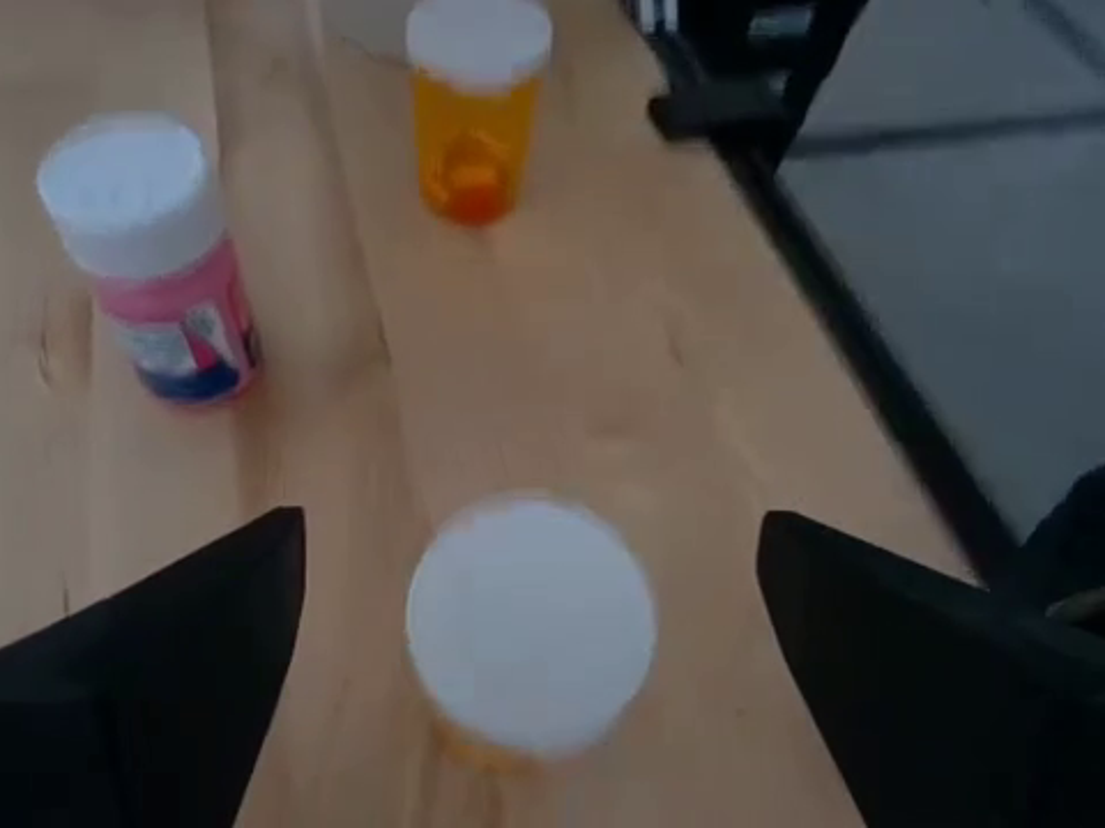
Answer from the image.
1. A curtain drawn across the picture starting from the right side would cover which first, the bottle at pixel <130, 187> or the white cap at pixel <532, 629>?
the white cap
2. If each object's y is its pixel distance from the top edge of the image, which is farther from zero, the bottle at pixel <130, 187> or the white cap at pixel <532, 629>?
the white cap
3. Listing the white cap at pixel <532, 629> and the bottle at pixel <130, 187> by position from left to right, someone accidentally reversed the order. Which ended up first, the bottle at pixel <130, 187> or the white cap at pixel <532, 629>?
the white cap
